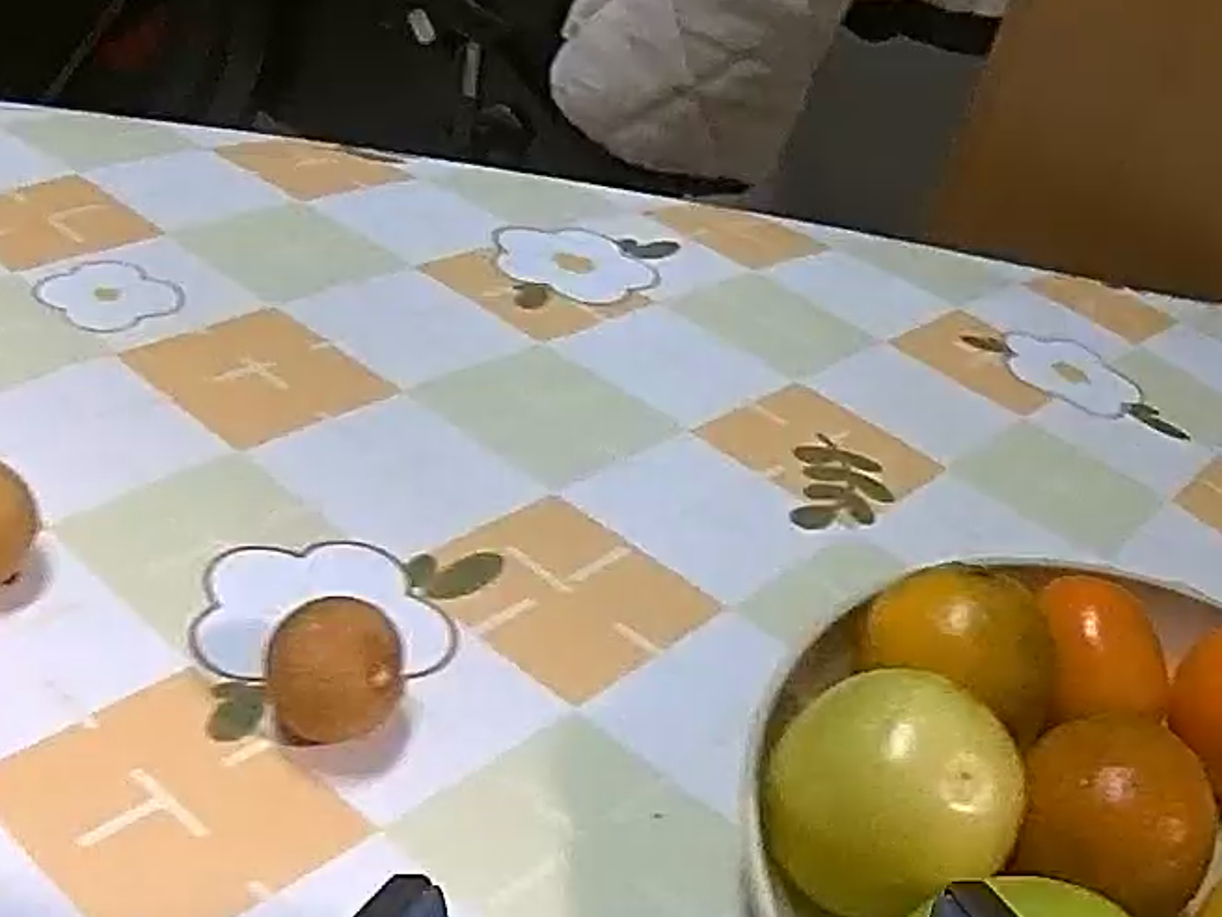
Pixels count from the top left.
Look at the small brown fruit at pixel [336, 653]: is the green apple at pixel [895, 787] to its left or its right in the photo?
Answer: right
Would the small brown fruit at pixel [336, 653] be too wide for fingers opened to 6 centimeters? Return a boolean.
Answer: False
